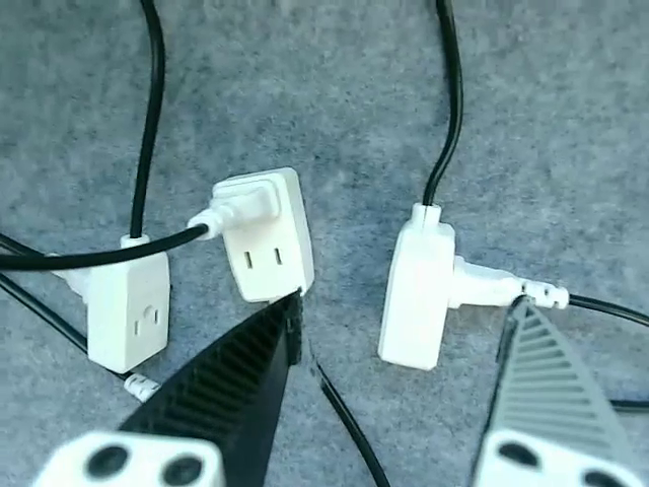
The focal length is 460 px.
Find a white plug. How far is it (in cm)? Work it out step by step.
Position in the image: (497, 289)
Edge pixels: (453, 282), (568, 298)
Span in the image = √((568 - 453)² + (298 - 282)²) = 116 px
True span ≈ 3.9 cm
Depth = focal length · true span / span in the image = 460 · 3.9 / 116 = 15.5 cm
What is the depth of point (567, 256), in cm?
16.7
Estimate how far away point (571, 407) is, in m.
0.085
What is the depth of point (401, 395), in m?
0.194
